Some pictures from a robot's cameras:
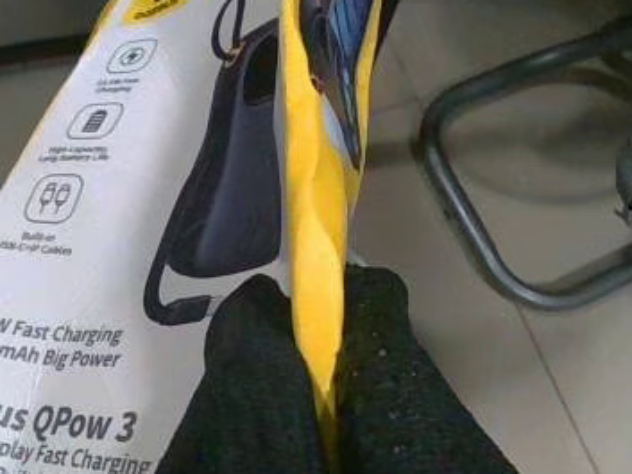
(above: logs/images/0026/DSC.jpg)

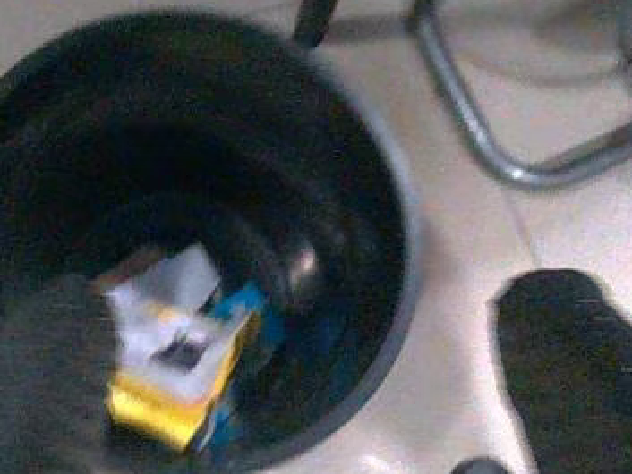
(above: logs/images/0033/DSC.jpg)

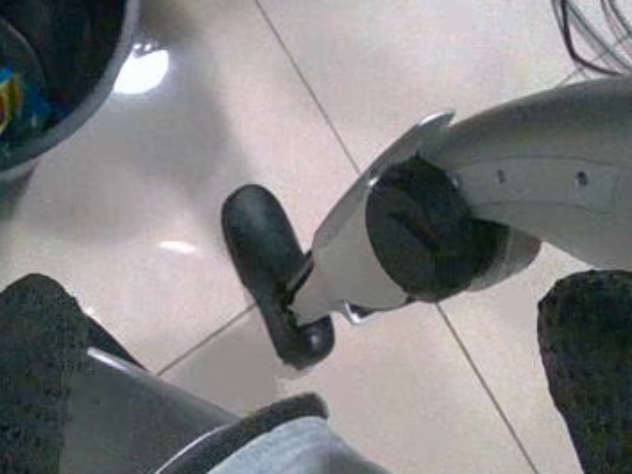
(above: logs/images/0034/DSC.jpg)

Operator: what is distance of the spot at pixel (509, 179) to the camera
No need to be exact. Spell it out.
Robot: Fourteen inches.
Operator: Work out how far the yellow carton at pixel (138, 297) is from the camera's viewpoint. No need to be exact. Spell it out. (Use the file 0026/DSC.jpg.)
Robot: Five inches.
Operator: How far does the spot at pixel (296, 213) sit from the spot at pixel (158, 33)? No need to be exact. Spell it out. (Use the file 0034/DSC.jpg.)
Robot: Nine inches.
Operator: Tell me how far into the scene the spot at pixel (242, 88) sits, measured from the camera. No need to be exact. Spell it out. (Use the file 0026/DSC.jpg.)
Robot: Six inches.
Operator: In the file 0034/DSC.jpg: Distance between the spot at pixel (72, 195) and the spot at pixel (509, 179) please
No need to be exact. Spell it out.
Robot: Sixteen inches.
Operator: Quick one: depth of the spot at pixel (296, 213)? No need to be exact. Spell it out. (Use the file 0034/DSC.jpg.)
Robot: Twenty-nine inches.
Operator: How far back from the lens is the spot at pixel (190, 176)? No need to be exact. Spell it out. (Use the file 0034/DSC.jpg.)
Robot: Twenty-seven inches.
